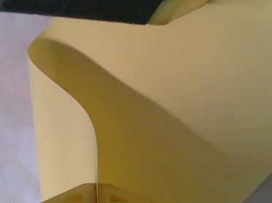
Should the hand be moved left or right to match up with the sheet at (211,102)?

right

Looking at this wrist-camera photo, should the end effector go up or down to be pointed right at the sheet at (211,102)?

up

